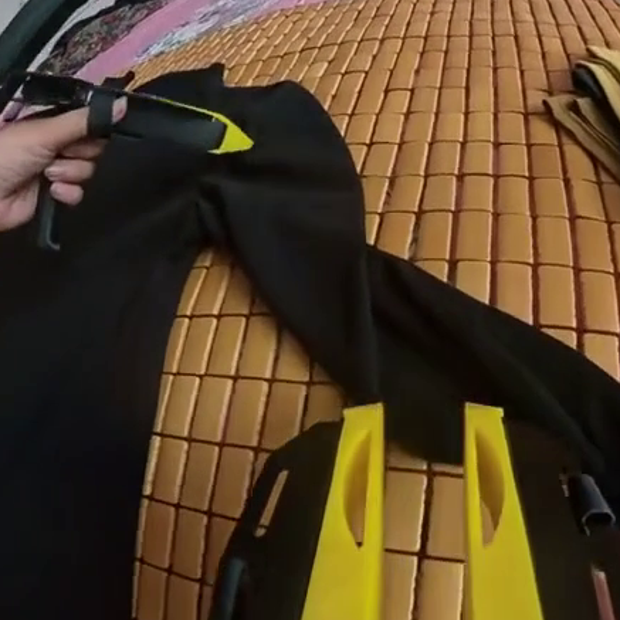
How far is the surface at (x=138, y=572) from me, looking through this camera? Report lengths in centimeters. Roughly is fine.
19 cm.
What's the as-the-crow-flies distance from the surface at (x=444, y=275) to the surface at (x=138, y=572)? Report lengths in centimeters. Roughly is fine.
24 cm.
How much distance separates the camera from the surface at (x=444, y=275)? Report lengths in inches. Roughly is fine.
8 in.
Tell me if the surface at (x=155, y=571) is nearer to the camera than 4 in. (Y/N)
N.
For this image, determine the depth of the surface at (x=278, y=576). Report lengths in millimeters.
63 mm.
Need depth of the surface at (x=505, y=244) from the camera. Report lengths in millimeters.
195 mm.
